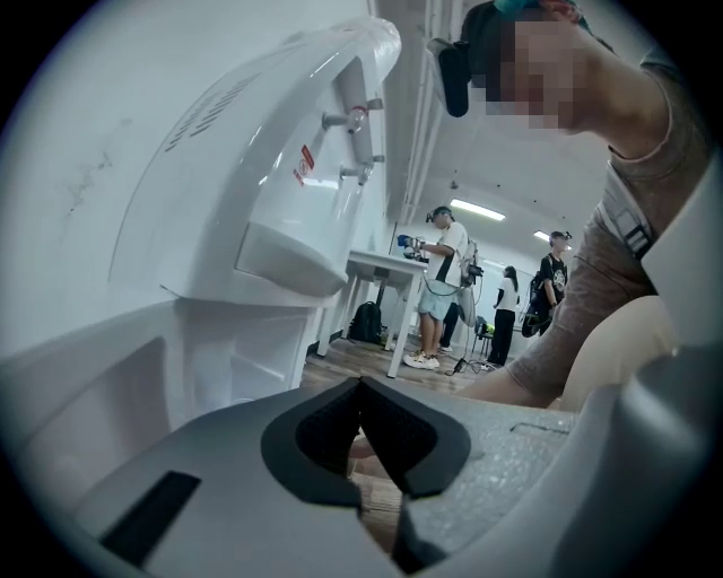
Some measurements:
Check whether the point at (x=258, y=150) lies at a greater depth than the point at (x=401, y=165). (yes/no)

No.

Compute the depth of the point at (x=329, y=272) in camera coordinates. I need it in mm. Digits only.

186

how far is the point at (x=258, y=150) from the point at (x=497, y=210) in real life
I need it in mm. Digits only.

5199

What distance separates the point at (x=496, y=181) from the point at (x=329, y=272)? I need it in mm. Digits only.

4802

